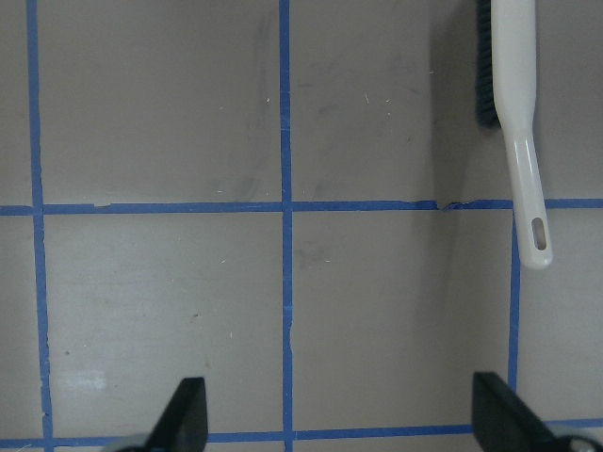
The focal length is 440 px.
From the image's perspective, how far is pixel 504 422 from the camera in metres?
0.122

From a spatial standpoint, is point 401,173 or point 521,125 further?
point 401,173

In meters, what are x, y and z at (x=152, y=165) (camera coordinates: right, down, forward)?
(-0.147, -0.061, 0.428)

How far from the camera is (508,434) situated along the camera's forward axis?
0.393 feet

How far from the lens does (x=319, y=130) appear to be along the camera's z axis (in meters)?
0.434

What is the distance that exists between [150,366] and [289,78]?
0.320m

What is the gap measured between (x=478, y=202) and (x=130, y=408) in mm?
411

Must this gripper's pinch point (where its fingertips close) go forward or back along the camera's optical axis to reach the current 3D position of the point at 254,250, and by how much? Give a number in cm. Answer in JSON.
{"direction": "forward", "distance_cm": 27.8}

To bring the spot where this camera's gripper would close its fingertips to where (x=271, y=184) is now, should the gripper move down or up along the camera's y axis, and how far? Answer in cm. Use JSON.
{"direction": "up", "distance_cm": 10.1}

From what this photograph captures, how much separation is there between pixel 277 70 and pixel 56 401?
15.72 inches

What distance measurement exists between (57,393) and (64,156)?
0.237 m

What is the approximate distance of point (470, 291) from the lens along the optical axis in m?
0.452

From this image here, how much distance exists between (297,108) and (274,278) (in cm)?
17.0

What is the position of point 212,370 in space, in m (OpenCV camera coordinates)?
(-0.092, 0.145, 0.445)

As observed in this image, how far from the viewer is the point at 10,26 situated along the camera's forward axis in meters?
0.413

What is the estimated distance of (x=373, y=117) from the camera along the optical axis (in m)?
0.436

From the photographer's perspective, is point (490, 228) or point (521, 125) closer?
point (521, 125)

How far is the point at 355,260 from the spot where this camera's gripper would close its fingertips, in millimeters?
288

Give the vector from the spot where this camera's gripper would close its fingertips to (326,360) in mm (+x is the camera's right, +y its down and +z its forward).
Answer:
(12, 79, 289)

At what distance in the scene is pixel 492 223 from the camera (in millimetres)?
449

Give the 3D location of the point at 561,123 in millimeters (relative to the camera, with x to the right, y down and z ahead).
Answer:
(264, -106, 445)

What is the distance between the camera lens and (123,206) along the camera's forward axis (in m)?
0.430

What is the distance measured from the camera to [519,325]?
0.457 m

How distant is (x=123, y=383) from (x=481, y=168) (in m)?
0.424

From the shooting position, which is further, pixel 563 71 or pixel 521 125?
pixel 563 71
